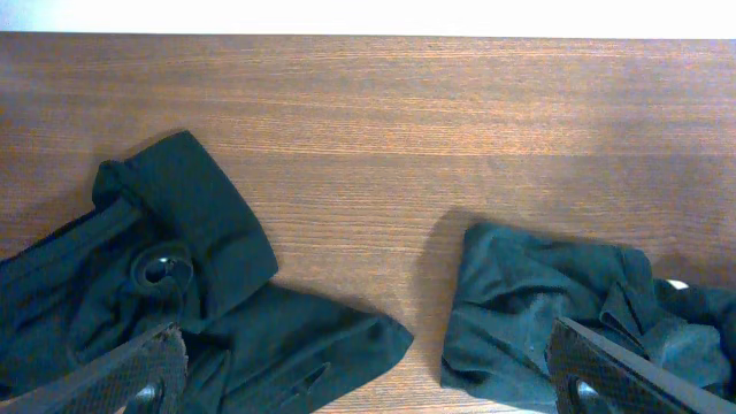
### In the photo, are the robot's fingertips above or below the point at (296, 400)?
above

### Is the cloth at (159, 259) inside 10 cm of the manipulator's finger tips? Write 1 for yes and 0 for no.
0

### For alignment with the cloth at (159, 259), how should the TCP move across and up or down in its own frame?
16.7 cm to the left; 9.5 cm down

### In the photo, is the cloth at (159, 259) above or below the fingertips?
above

